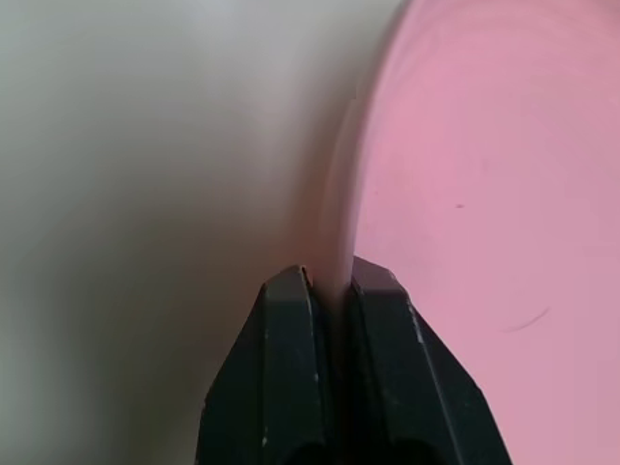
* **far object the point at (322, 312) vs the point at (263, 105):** The point at (263, 105).
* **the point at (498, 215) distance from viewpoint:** 144 mm.
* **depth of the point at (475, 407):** 67 mm.
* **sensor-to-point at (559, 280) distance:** 161 mm.
